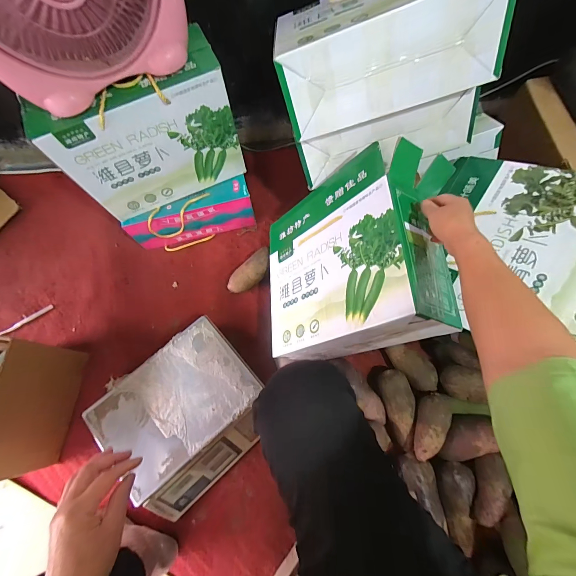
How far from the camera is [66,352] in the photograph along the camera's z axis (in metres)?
0.70

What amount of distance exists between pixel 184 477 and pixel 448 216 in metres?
0.72

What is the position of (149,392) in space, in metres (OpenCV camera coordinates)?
(-0.311, 0.233, 0.657)

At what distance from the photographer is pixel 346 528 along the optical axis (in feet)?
1.10

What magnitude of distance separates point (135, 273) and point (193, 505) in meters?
0.62

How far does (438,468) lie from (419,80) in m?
0.77

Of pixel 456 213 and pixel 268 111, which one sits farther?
pixel 268 111

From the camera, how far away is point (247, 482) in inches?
26.84

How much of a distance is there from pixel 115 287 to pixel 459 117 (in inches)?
37.27

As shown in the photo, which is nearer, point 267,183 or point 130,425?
point 130,425

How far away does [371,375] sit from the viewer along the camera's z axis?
73.5 centimetres

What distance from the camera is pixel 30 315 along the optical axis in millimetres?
817

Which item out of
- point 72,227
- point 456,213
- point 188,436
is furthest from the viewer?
point 72,227

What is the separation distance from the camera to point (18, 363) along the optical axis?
57.6 centimetres

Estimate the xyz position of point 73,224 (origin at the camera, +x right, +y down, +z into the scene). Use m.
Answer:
(-0.663, -0.196, 0.907)

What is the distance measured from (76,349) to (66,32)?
0.66 metres

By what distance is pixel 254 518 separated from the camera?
661 millimetres

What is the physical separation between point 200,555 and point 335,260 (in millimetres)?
706

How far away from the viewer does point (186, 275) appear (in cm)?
84.4

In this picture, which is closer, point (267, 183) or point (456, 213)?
point (456, 213)

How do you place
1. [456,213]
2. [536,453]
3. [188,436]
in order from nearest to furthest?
[536,453] < [456,213] < [188,436]

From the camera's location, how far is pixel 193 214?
0.78 m

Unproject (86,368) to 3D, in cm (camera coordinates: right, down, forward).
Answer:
(-52.0, 20.6, 75.5)
